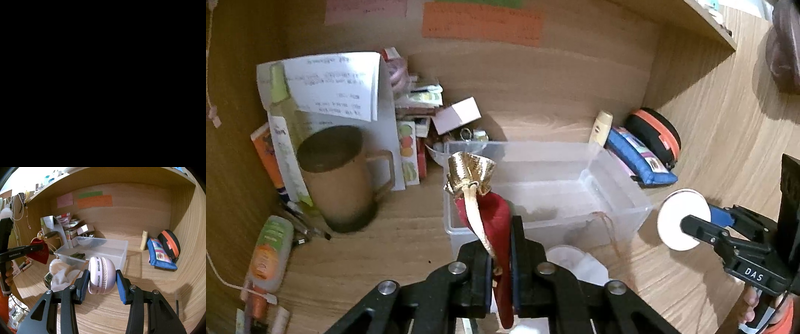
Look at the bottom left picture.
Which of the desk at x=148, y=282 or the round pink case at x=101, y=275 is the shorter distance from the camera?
the round pink case

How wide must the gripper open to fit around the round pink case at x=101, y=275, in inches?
1.4 inches

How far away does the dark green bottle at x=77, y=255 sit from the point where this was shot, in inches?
12.1 inches

